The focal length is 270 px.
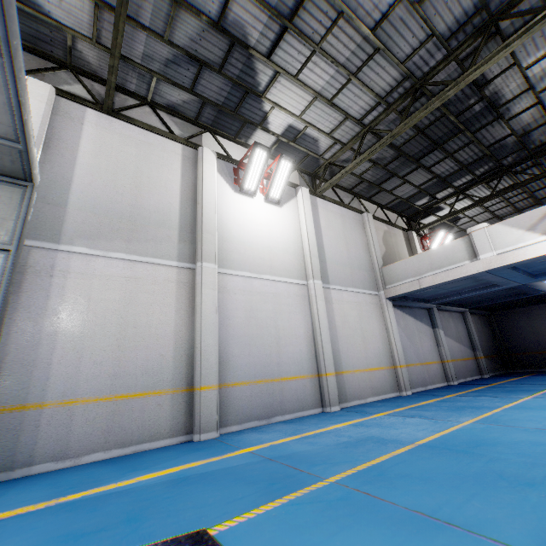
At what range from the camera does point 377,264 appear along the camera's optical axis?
12.1m

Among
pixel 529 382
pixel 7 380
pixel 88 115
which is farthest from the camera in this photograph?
pixel 529 382

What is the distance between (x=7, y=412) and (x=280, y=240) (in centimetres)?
760

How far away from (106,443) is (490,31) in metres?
12.7

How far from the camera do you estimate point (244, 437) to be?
19.3 ft

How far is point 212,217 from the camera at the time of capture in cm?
785

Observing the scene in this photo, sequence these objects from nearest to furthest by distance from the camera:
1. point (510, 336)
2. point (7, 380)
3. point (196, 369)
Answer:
point (7, 380), point (196, 369), point (510, 336)

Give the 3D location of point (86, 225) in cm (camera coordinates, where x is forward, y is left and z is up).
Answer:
(611, 417, 106)

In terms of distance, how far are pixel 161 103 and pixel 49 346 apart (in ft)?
24.0

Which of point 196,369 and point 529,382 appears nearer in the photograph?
point 196,369

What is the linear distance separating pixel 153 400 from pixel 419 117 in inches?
405

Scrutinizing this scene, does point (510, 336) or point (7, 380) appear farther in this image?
point (510, 336)

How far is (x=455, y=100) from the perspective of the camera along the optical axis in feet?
29.5

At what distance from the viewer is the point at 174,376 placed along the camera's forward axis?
6164 millimetres

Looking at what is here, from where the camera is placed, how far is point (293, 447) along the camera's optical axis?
4.83 m

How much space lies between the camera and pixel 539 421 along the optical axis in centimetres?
524

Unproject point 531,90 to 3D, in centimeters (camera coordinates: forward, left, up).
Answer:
(878, -830, 586)

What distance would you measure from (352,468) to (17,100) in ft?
19.2

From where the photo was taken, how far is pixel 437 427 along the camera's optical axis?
536 centimetres

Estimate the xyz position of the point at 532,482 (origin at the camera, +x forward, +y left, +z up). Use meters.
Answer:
(2.87, -2.73, -2.20)

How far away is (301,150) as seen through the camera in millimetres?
10539

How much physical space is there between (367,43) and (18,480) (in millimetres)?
11657
